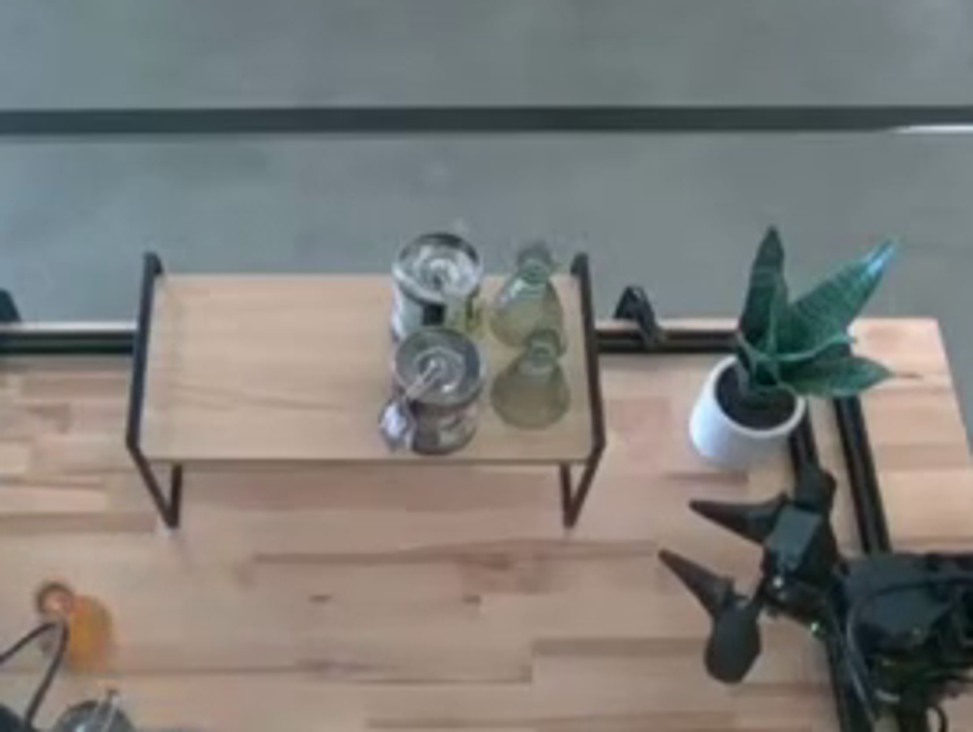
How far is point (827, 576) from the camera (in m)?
0.865
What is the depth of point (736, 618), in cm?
87.2
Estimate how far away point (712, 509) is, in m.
0.948
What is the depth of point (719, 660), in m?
0.880
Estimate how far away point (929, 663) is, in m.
0.873
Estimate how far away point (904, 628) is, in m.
0.775
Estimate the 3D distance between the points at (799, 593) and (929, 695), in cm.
18.6
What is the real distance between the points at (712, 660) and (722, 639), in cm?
3.0
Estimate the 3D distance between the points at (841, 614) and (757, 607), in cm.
6.3
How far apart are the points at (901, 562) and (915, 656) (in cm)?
10.7
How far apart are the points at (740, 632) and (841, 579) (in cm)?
9.0
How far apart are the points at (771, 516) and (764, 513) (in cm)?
0.8
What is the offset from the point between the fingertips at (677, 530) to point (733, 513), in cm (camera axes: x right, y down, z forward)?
4.2, -1.5, -1.8
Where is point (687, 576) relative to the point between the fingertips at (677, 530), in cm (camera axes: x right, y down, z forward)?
-0.1, 3.7, -3.2
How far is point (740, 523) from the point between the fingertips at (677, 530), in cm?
5.2
